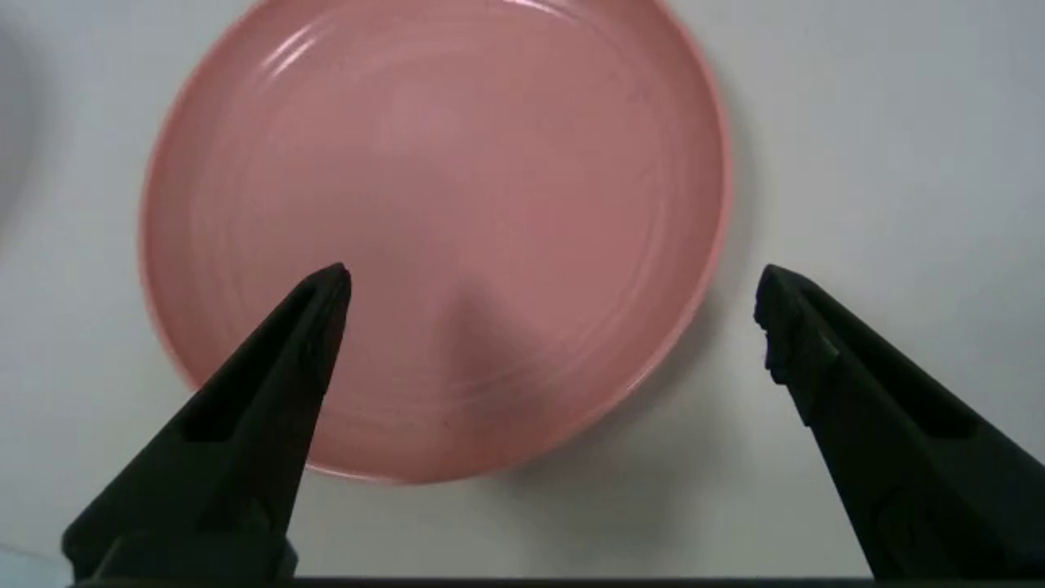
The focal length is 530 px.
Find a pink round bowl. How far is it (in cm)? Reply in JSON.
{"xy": [469, 146], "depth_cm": 16.7}
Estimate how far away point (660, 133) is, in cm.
14.7
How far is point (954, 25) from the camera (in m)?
0.154
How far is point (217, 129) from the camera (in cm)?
17.2
